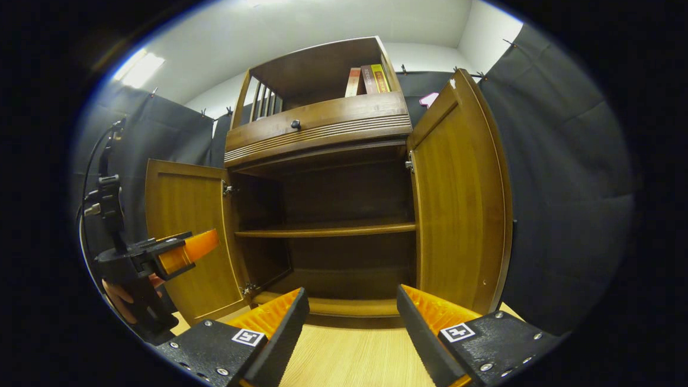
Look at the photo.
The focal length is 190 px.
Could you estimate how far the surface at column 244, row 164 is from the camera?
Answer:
Maybe 53.6 cm.
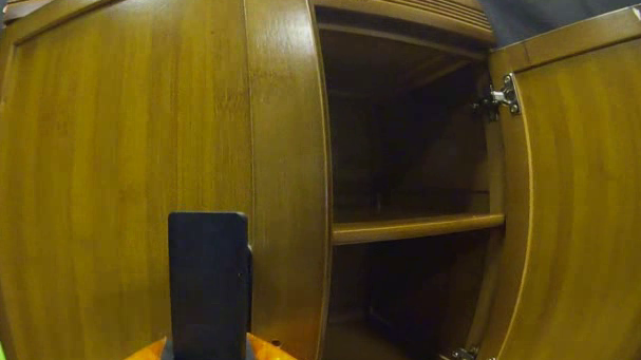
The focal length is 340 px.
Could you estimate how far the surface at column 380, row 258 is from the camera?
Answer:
Maybe 65.0 cm.
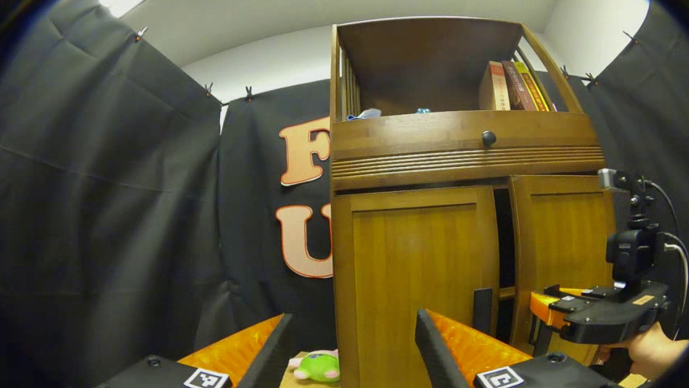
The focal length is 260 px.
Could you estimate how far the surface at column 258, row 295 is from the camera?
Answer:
Maybe 92.2 cm.
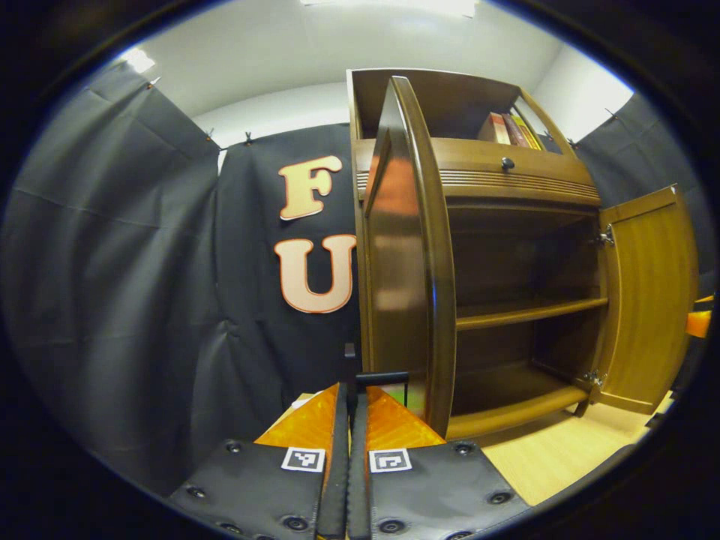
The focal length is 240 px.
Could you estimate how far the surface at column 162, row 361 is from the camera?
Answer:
Maybe 49.4 cm.
